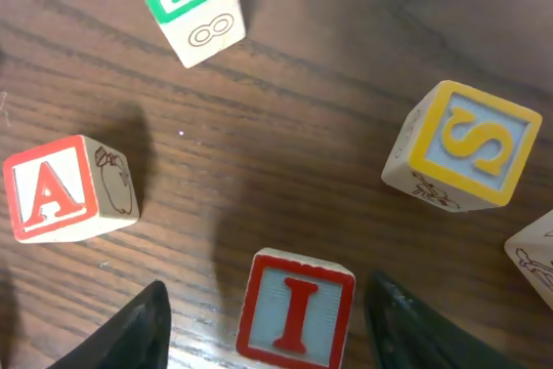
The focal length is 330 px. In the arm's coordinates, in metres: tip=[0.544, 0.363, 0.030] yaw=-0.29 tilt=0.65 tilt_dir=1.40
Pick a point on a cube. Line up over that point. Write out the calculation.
Cube: at (49, 189)
Where the gripper would land: (256, 304)
Gap right in the picture ≈ -0.067 m
Gap up in the picture ≈ 0.034 m
Picture right, in the arm's axes = (cos(yaw), sin(yaw)) = (cos(-0.29), sin(-0.29)) = (0.958, -0.286)
Picture up, in the arm's axes = (-sin(yaw), cos(yaw)) = (0.286, 0.958)
Move = gap right × picture right + gap up × picture up = -0.067 × (0.958, -0.286) + 0.034 × (0.286, 0.958) = (-0.054, 0.052) m
Goal = tip + move = (0.544, 0.363) + (-0.054, 0.052) = (0.490, 0.415) m
Length of the move = √((-0.054)² + 0.052²) = 0.075 m
Lined up to begin with (within 0.02 m)? 0.075 ≥ 0.02, so no
